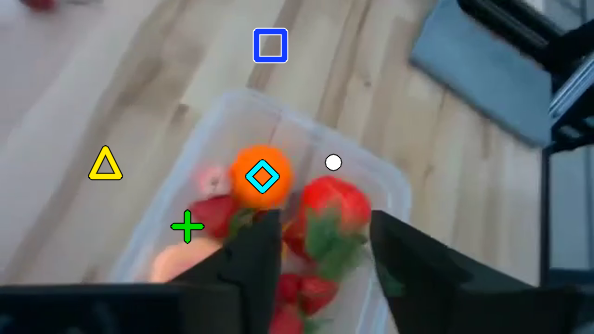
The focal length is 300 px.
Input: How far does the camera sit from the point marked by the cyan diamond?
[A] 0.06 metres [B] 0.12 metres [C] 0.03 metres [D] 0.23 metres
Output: D
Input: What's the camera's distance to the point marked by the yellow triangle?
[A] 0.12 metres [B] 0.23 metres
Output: B
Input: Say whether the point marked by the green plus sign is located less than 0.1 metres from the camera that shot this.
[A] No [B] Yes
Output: A
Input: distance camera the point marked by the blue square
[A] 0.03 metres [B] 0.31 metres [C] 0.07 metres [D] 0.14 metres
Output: B
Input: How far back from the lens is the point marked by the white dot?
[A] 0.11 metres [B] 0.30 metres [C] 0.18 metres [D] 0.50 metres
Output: B
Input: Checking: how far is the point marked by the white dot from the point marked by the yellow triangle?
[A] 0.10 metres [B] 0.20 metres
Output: B
